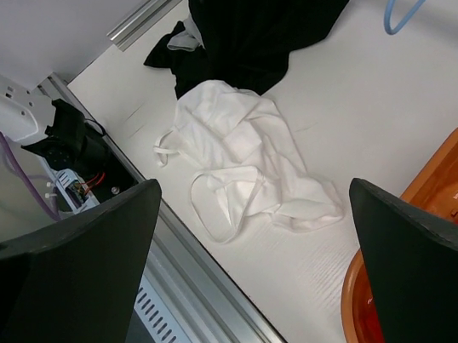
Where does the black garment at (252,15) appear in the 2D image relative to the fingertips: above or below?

above

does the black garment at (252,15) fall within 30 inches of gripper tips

yes

